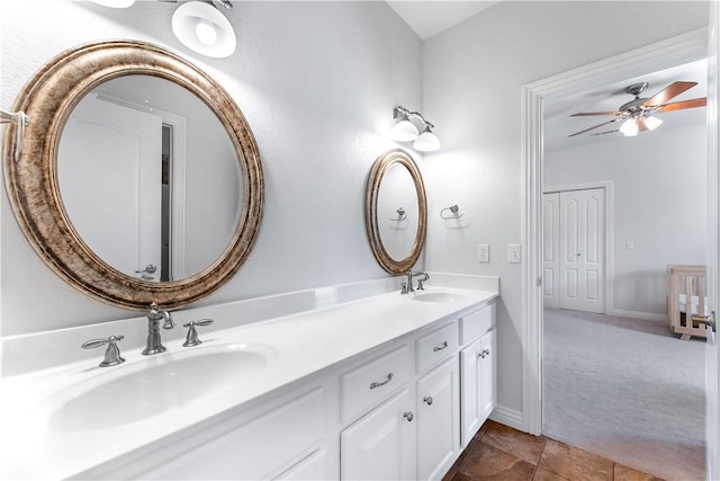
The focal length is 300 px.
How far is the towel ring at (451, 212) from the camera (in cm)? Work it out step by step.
Endpoints: (439, 214), (463, 214)
Actual span ≈ 16.7 cm
Apparent span = 463 - 439 = 24 px
Distance from the camera = focal length × actual span / apparent span = 300 × 16.7 / 24 = 208.8 cm
